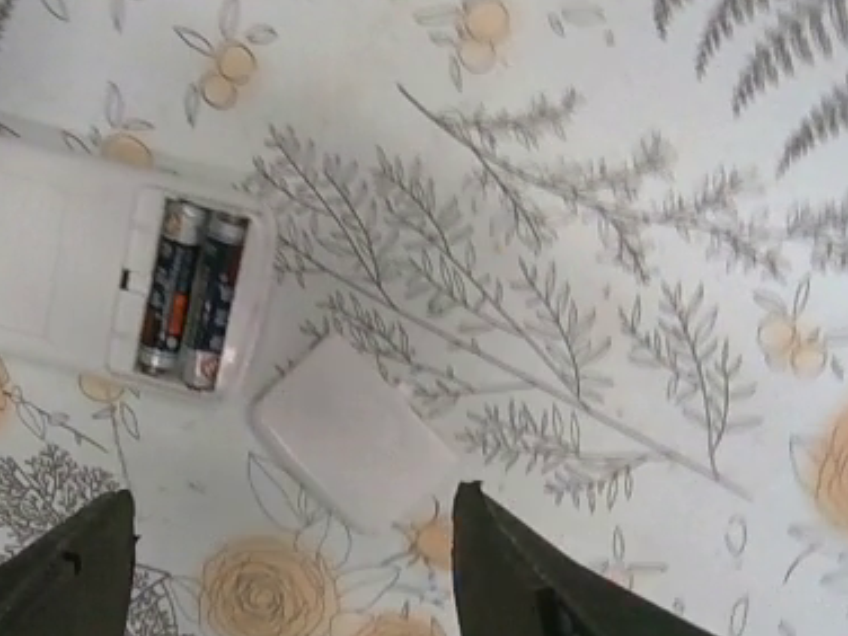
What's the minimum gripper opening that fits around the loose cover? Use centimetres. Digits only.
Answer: 3.5
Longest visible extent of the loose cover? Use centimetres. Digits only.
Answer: 5.5
